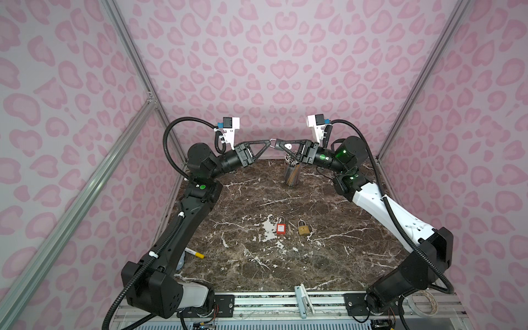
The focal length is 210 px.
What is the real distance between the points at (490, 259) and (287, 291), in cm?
68.0
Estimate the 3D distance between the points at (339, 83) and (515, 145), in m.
0.617
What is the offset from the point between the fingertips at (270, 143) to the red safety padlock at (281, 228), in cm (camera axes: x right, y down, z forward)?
4.9, 33.3, 32.1
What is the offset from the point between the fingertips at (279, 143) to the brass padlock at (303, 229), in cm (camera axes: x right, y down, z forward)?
12.3, 33.5, 33.0
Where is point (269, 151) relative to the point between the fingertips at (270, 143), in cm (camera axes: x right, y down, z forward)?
-0.2, 2.1, 0.3
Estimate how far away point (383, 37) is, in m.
0.791
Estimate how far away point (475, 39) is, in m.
0.690
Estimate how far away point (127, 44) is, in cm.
77.2
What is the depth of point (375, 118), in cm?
107.0
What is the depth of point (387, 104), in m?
1.013
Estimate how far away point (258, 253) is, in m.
0.872
